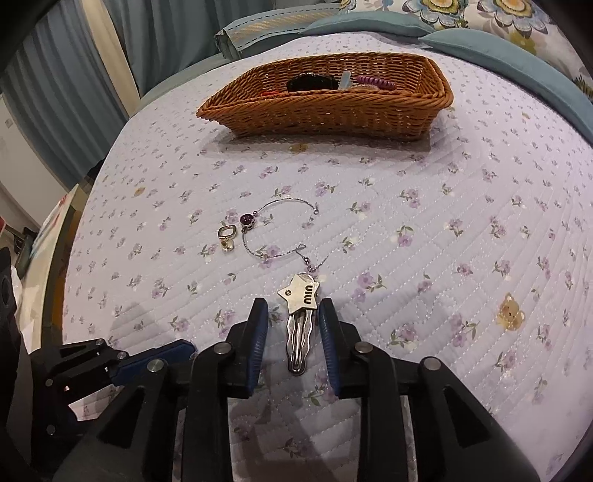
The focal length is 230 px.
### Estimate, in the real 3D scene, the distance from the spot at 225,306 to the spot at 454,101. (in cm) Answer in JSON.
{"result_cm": 39.2}

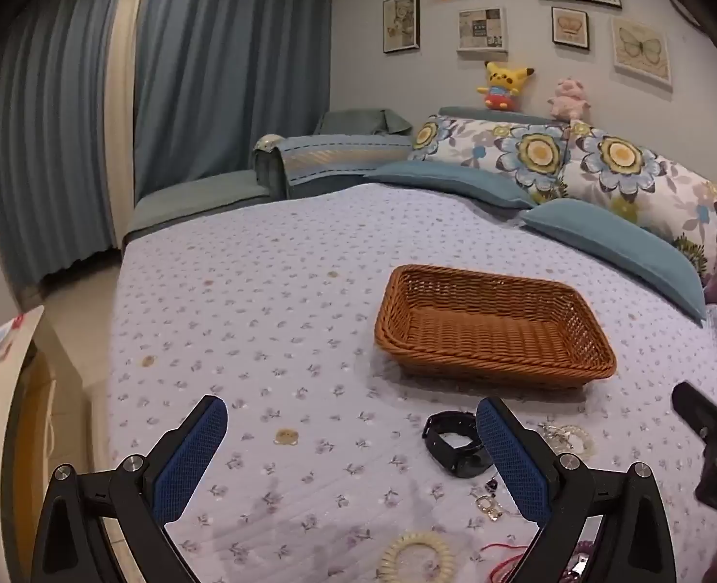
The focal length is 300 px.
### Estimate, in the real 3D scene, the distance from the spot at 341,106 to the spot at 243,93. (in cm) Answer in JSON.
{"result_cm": 77.1}

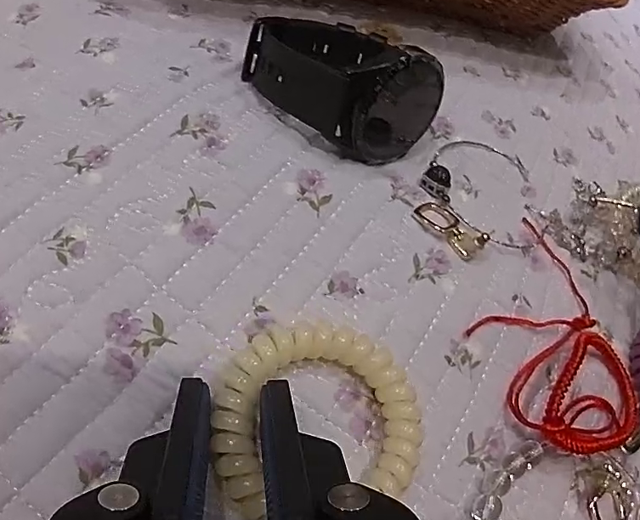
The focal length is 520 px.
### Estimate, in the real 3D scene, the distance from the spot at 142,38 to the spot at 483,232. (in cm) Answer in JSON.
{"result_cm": 15.1}

